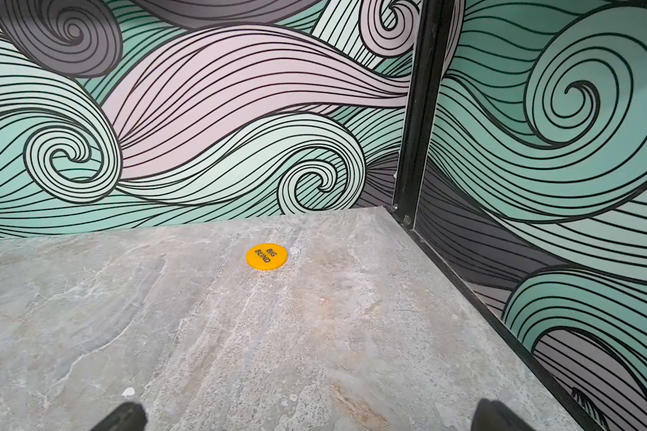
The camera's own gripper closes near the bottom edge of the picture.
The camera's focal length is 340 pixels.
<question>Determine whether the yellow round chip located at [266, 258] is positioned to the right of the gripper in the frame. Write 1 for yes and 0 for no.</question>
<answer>0</answer>
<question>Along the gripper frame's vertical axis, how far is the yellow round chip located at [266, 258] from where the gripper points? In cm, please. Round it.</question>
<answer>It's 12 centimetres down in the gripper's frame.</answer>
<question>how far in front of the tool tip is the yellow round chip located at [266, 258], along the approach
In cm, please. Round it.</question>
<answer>Looks like 28 centimetres.</answer>
